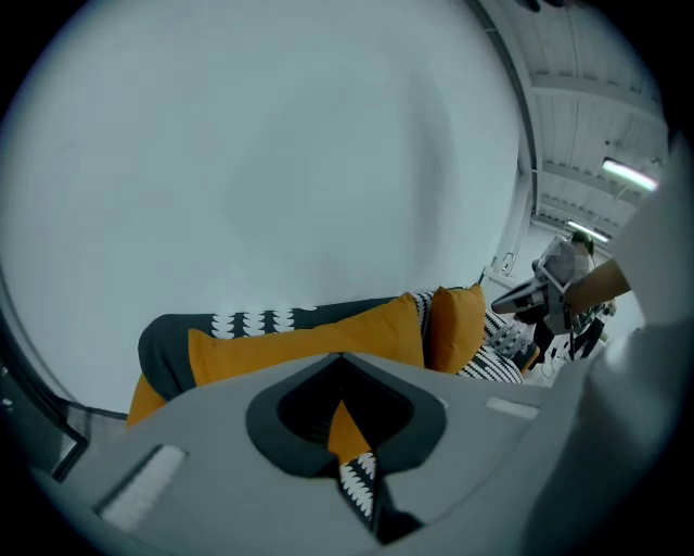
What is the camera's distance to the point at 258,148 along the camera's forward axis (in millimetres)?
234

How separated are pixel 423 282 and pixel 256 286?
62.9cm

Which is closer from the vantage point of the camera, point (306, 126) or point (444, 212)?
point (306, 126)

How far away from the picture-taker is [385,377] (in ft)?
0.25

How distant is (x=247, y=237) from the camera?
0.29 m

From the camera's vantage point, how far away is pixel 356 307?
47.7 cm

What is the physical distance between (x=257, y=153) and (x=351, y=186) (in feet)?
0.70

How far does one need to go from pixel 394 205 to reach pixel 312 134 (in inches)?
11.13

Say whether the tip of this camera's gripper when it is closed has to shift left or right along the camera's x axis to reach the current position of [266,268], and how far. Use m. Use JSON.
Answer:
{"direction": "left", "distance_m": 0.181}

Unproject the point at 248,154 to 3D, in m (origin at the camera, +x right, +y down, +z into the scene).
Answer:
(-0.176, -0.221, 0.231)

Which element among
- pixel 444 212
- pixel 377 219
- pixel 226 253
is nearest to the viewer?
pixel 226 253

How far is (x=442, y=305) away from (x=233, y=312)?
2.221ft

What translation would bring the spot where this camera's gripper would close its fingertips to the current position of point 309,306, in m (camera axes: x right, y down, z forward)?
(-0.103, 0.025, 0.309)

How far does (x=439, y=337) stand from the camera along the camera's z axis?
579mm

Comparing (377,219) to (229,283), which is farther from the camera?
(377,219)

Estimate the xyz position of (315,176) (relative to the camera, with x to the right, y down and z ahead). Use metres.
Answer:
(-0.064, -0.210, 0.309)

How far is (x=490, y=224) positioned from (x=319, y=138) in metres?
1.19

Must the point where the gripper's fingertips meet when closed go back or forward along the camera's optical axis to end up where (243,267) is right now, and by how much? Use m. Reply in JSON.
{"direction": "forward", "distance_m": 0.200}

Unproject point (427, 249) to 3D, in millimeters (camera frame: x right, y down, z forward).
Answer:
(324, -109, 603)

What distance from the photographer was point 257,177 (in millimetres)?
257

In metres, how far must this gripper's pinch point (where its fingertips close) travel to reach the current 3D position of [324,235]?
0.31

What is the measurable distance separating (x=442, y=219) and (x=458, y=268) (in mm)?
367

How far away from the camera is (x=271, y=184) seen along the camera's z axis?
0.28 metres

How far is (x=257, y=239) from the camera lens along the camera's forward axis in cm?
30.4

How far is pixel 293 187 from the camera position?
0.975 ft

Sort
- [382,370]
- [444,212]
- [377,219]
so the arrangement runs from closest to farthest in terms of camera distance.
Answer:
[382,370] < [377,219] < [444,212]

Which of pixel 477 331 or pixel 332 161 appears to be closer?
pixel 332 161
